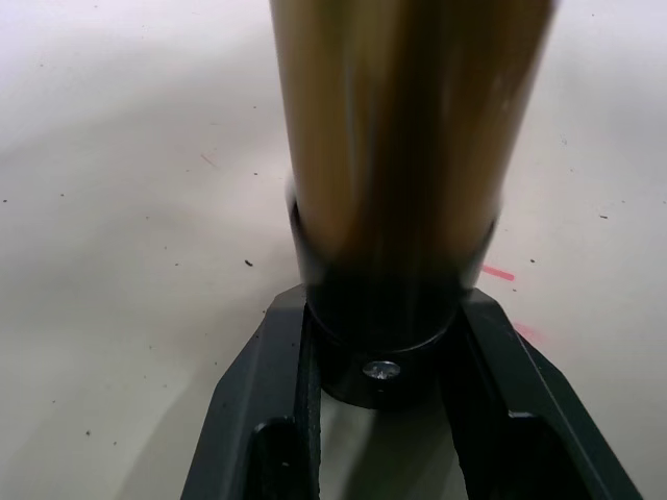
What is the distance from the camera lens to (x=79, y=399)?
0.298 ft

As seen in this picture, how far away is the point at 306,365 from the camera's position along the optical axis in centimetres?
6.5

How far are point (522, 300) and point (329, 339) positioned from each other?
6.5 cm

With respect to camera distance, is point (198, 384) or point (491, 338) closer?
point (491, 338)

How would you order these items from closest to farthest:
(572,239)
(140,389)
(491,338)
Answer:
(491,338) → (140,389) → (572,239)

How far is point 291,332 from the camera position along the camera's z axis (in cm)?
6.8

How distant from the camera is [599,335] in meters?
0.104

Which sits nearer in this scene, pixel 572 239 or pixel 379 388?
pixel 379 388

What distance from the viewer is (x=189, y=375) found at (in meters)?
0.094

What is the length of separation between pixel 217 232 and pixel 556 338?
0.098m

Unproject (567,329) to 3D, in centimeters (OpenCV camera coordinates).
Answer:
(6.1, 2.1, 10.5)

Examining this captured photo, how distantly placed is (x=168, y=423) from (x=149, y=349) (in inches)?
0.77

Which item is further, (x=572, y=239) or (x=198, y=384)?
(x=572, y=239)

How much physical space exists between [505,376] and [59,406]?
0.305 ft

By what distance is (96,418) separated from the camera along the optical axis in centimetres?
8.8

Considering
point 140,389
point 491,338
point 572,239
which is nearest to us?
point 491,338

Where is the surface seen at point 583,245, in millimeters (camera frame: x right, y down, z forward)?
(77, -1, 125)

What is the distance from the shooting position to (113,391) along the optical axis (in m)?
0.092

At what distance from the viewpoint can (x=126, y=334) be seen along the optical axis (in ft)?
0.332

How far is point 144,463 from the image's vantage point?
0.271ft

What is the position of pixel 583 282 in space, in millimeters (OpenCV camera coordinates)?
(71, 9, 115)

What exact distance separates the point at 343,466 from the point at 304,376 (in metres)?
0.032

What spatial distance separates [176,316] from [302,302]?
0.149 ft
